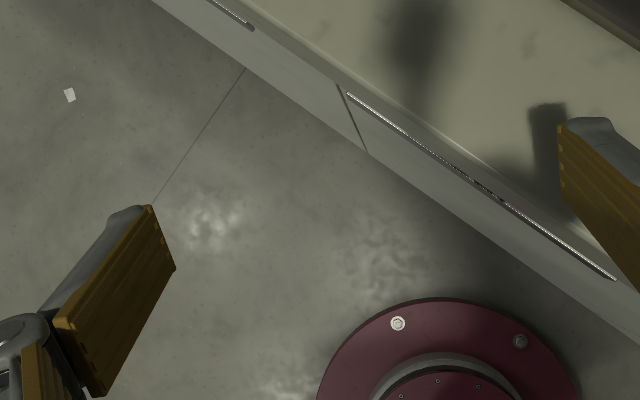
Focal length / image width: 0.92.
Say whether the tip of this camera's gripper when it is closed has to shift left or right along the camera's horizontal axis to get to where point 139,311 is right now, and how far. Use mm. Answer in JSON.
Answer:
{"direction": "left", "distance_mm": 59}

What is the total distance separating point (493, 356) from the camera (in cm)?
104.5

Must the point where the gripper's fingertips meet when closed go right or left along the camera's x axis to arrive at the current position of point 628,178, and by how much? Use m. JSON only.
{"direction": "right", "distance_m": 0.058}

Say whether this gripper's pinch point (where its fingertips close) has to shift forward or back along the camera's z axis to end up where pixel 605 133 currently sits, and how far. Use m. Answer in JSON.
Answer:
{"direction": "back", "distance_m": 0.021}

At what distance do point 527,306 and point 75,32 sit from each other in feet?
3.374

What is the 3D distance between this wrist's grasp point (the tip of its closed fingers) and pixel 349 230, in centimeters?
95.3

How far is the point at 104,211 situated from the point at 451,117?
1077 mm

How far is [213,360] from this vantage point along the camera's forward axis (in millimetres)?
1152

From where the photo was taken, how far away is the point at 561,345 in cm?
107.5

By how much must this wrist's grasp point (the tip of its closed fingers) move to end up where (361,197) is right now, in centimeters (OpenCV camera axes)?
(6.9, -0.8, 94.7)

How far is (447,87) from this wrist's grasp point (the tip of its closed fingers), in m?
0.074

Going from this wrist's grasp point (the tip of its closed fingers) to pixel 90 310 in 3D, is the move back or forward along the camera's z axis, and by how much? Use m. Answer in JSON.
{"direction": "back", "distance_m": 0.032}

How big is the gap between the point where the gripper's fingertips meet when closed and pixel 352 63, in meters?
0.074

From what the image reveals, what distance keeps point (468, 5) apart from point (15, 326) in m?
0.179

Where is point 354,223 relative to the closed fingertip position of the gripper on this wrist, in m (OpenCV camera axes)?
(0.056, 0.041, 0.949)

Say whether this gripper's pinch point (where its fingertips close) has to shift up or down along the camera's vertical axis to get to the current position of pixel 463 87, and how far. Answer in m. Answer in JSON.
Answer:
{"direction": "up", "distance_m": 0.045}

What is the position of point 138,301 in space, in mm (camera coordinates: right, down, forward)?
(-50, 28, 163)

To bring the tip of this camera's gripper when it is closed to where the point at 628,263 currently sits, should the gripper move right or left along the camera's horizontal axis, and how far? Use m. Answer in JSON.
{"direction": "right", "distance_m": 0.060}

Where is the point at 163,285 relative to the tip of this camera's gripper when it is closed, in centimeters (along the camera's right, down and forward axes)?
(-5.7, 2.3, 0.9)

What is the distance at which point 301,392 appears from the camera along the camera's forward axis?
113.1cm
